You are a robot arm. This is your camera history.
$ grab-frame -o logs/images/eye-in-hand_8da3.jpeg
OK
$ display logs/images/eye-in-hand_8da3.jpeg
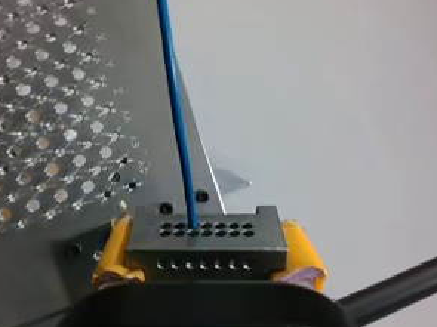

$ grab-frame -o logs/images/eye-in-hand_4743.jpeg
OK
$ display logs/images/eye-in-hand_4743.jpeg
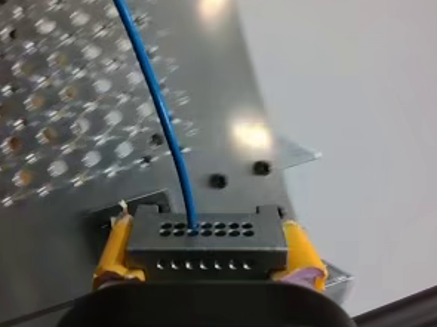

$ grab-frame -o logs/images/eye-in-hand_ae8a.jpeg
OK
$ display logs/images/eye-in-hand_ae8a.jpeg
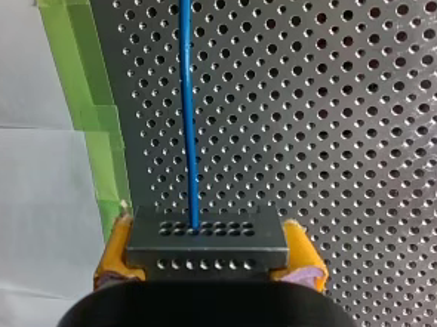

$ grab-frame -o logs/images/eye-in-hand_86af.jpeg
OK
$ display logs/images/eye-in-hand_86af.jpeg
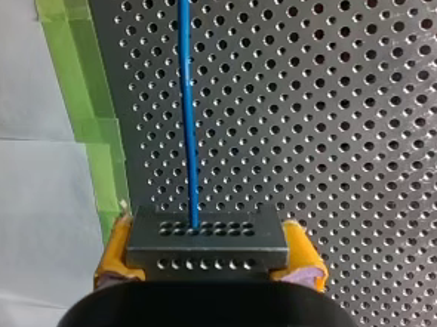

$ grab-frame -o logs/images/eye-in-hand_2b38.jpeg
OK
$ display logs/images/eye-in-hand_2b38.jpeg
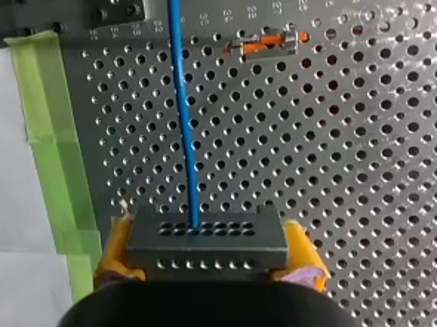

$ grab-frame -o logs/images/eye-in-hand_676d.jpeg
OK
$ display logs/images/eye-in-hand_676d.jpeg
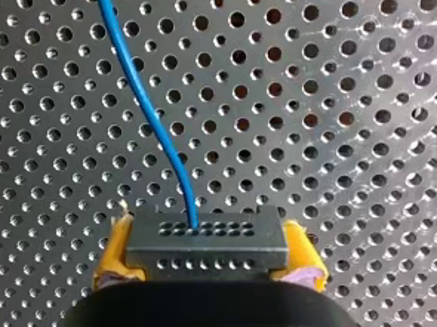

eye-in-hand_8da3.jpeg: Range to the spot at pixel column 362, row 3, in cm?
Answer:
40.0 cm
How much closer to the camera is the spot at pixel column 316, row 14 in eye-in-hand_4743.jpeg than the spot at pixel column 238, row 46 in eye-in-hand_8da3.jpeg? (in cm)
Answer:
6.3 cm
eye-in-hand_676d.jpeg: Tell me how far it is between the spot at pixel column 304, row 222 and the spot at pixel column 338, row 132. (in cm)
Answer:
6.3 cm
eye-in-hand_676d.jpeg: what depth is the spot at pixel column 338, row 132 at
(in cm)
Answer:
26.9 cm
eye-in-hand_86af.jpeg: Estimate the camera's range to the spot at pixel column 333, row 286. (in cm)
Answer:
47.3 cm
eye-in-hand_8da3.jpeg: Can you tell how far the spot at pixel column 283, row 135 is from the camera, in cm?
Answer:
39.0 cm
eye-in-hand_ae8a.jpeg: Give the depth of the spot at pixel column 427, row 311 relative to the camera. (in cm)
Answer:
47.2 cm
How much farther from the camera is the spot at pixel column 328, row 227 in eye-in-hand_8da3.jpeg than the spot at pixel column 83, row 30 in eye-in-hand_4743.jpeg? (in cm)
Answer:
15.1 cm
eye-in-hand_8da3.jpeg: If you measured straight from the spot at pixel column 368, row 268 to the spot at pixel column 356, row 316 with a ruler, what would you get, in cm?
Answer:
4.4 cm
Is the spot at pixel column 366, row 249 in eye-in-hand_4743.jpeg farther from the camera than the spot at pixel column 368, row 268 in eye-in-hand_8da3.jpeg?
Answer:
No
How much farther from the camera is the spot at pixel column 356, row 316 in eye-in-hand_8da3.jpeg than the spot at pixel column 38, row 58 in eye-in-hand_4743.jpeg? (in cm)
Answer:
15.5 cm
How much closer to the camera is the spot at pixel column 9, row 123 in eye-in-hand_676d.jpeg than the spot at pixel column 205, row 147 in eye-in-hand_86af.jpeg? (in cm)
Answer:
14.7 cm
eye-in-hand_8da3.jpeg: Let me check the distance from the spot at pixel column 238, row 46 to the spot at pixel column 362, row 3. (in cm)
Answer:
12.1 cm
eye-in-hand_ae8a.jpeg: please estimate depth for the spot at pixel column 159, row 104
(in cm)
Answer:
42.0 cm
